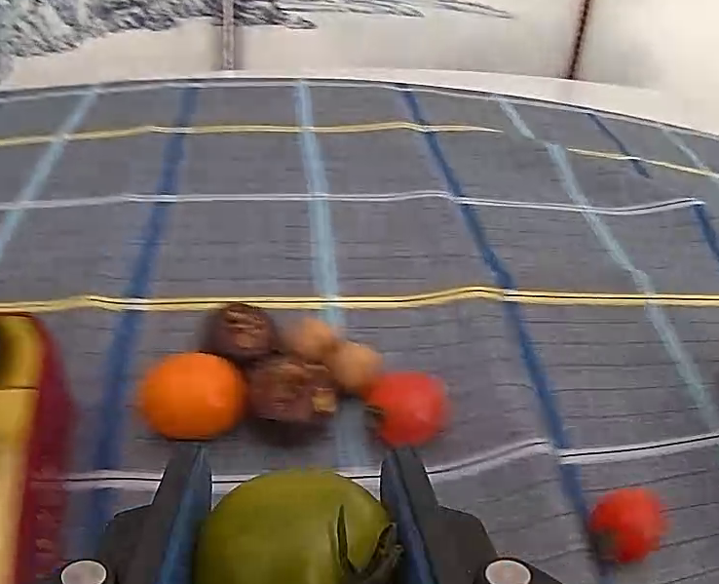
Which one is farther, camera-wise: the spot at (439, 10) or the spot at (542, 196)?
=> the spot at (439, 10)
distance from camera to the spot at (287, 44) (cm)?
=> 71.9 centimeters
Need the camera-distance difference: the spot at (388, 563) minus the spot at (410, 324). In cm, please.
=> -22.7 centimeters
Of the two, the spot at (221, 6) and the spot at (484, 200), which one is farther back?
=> the spot at (221, 6)
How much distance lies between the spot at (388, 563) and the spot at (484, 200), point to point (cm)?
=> 36.8 centimeters
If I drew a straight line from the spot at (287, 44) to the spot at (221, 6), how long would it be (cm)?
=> 9.9 centimeters
